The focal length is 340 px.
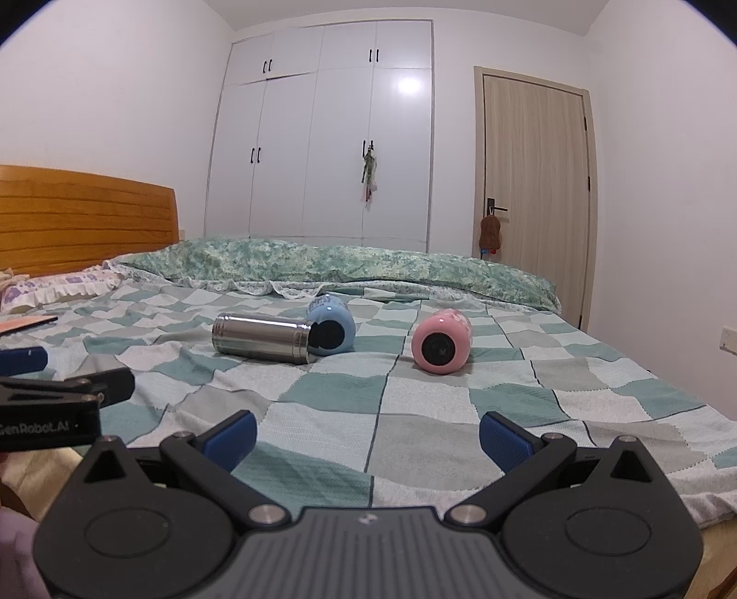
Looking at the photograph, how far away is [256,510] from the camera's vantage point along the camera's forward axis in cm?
5.6

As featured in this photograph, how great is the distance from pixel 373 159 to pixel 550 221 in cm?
128.5

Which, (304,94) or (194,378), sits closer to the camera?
(194,378)

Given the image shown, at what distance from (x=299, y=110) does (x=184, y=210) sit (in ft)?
3.689

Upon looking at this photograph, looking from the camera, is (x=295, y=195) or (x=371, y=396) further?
(x=295, y=195)

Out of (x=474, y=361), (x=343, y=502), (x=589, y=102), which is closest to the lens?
(x=343, y=502)

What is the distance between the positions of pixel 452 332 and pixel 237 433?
0.367 m

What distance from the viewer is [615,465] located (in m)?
0.063

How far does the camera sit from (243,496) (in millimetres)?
60

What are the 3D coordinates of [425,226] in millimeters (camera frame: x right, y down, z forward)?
(357, -701, 2179)

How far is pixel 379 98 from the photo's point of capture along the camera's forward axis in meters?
2.026

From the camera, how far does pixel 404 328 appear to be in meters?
0.710

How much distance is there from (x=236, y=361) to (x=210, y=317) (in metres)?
0.294

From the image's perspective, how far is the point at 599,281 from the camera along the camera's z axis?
2.014 metres

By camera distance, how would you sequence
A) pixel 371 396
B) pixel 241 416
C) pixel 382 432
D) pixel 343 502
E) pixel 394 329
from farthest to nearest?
pixel 394 329
pixel 371 396
pixel 382 432
pixel 343 502
pixel 241 416

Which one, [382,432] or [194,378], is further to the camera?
[194,378]

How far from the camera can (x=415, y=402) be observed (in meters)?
0.350

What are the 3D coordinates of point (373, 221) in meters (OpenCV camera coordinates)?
(0.016, -0.738, 2.220)

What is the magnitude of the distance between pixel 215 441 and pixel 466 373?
0.394m

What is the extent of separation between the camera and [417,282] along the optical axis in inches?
42.20

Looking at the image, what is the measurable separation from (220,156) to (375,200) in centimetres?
132.7

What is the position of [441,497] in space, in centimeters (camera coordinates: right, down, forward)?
(4.4, 10.3, 19.3)

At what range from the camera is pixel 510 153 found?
6.512 feet
